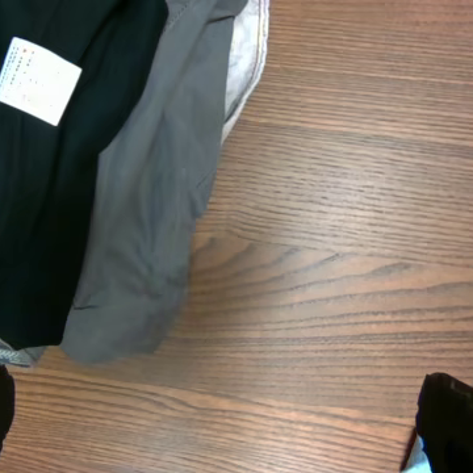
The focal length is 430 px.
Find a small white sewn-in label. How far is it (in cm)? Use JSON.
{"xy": [37, 80], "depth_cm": 17.4}
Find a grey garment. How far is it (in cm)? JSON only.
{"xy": [159, 158], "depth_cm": 23.7}
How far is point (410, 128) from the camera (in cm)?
31.3
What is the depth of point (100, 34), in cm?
18.5
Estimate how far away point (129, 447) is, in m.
0.339
